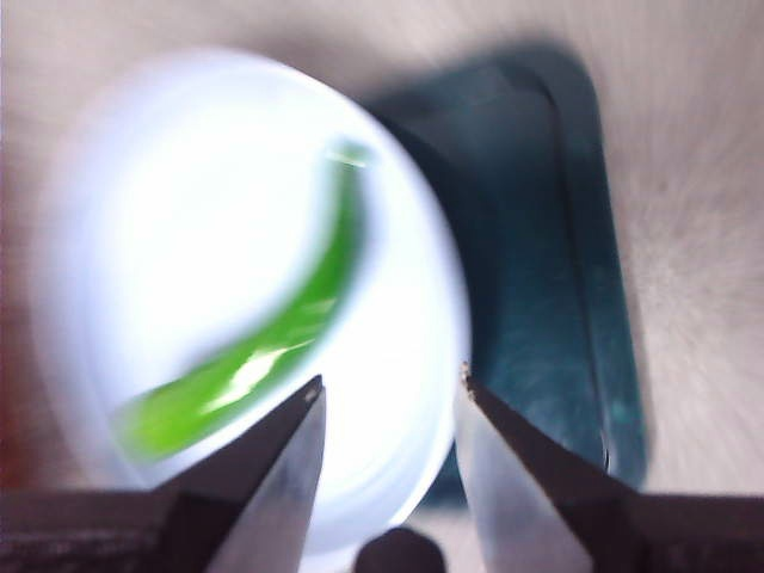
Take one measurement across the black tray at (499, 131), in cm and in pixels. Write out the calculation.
True size ~ 15.1 cm
Opposite edges: (466, 65), (635, 484)
Size in the image = sqrt((635 - 466)**2 + (484 - 65)**2) = 452 px
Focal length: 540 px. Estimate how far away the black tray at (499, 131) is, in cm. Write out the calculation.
Distance from the camera = focal length * true size / size in the image = 540 * 15.1 / 452 = 18.0 cm
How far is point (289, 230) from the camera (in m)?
0.222
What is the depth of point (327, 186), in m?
0.199
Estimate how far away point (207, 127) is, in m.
0.214
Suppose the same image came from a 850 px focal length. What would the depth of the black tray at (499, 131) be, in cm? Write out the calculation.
Distance from the camera = focal length * true size / size in the image = 850 * 15.1 / 452 = 28.4 cm
